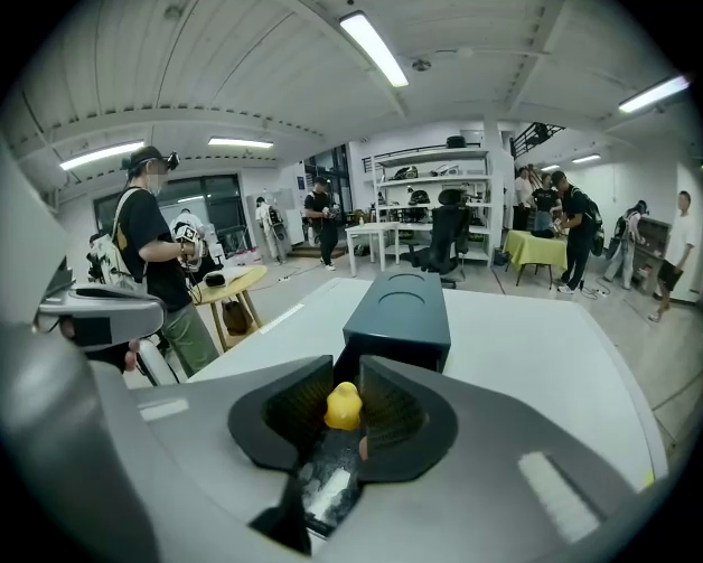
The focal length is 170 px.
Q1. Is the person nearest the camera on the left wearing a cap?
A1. Yes, that person is wearing a dark cap.

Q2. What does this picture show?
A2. A gripper holds a small yellow object over a white table with a dark teal box on it, while several people stand and work in a large bright room behind.

Q3. I'm checking: pixel (396, 243) further than 2m from the camera?
A3. Yes.

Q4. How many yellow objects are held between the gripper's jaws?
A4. There is one yellow object between the jaws.

Q5. Find the distance between the dark teal drawer cabinet at (401, 309) and the camera. Give it in meters.
A5. Roughly 0.28m.

Q6. please estimate depth for pixel (346, 269)
Give it in meters.
A6. Roughly 3.12m.

Q7. i need the depth for pixel (483, 179)
Give it in meters.
A7. Roughly 2.02m.

